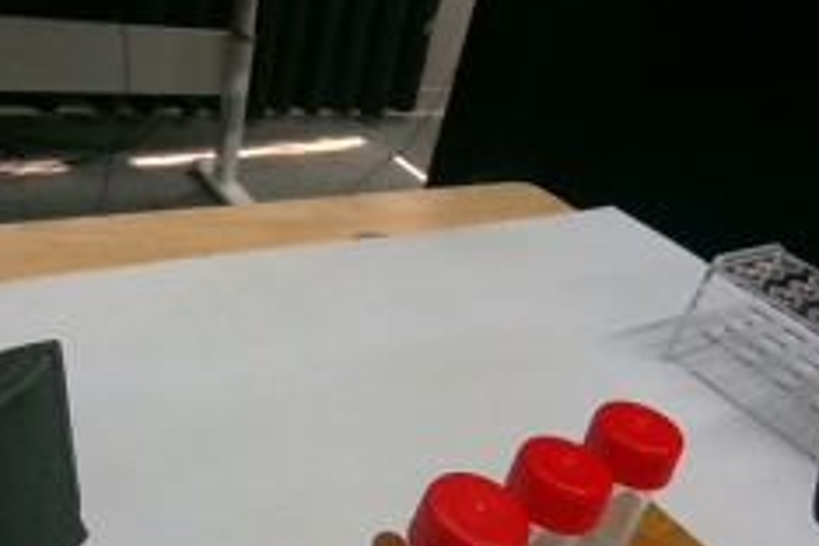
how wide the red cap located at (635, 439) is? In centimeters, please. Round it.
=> 2
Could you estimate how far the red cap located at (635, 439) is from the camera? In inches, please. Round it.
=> 7
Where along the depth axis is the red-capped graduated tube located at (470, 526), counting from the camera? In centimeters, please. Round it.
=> 14
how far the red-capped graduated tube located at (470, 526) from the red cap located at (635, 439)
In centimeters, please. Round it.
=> 5
